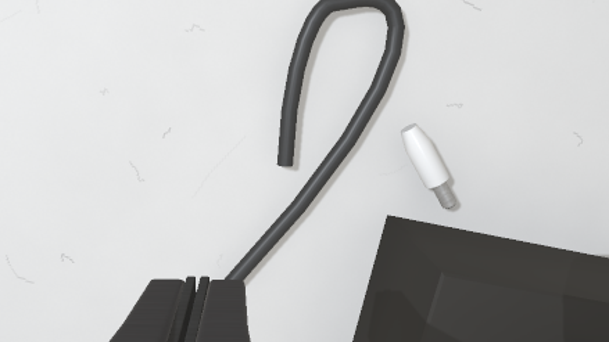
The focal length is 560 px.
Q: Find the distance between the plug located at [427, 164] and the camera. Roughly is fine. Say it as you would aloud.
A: twenty centimetres
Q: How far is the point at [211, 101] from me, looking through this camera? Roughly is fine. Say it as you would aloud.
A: nineteen centimetres
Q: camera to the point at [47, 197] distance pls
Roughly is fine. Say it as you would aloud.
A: nineteen centimetres
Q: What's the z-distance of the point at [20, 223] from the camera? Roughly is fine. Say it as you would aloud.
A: nineteen centimetres
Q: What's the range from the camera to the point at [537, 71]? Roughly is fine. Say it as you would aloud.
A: twenty centimetres
